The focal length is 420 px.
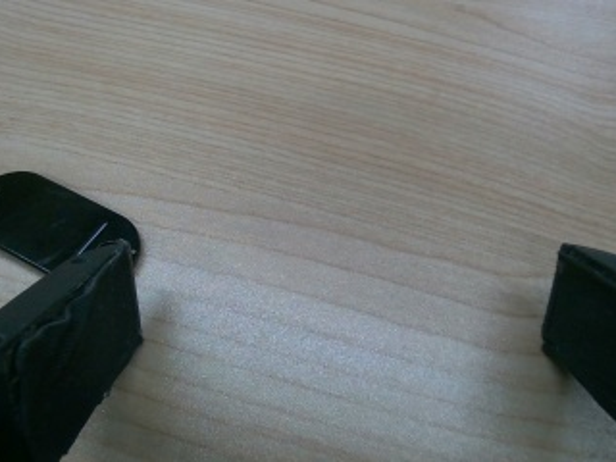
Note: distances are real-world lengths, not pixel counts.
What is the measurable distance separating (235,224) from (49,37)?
9.8cm

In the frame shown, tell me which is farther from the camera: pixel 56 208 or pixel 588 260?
pixel 56 208

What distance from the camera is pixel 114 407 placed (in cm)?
8.8

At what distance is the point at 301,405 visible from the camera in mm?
89

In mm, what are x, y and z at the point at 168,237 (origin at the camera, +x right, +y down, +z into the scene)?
(-35, 2, 106)

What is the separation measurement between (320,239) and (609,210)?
0.077m

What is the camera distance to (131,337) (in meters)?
0.088

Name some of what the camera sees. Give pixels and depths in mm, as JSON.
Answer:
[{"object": "black tag", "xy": [41, 220], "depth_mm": 103}]

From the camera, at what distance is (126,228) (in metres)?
0.104

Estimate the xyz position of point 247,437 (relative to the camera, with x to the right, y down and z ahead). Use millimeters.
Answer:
(-12, 43, 86)

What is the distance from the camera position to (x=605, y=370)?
71mm

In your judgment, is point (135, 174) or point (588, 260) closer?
point (588, 260)

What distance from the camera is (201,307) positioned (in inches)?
3.85

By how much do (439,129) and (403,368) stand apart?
0.227 feet

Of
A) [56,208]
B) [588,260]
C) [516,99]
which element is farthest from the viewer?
[516,99]

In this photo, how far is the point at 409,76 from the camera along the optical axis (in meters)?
0.132

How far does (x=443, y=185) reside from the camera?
0.114 m
